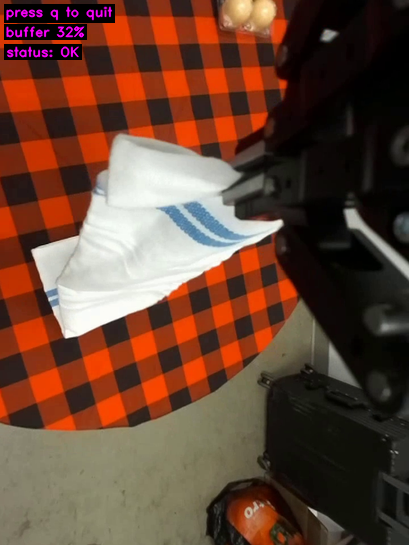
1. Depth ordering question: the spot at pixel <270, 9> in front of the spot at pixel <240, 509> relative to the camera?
yes
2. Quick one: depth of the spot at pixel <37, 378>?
approximately 619mm
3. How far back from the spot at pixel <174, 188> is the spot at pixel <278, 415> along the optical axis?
approximately 1645mm
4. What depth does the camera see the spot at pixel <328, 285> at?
approximately 101mm
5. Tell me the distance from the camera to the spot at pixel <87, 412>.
approximately 665mm
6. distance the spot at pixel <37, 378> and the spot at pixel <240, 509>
approximately 1432mm
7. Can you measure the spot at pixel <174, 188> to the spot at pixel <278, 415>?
approximately 1795mm
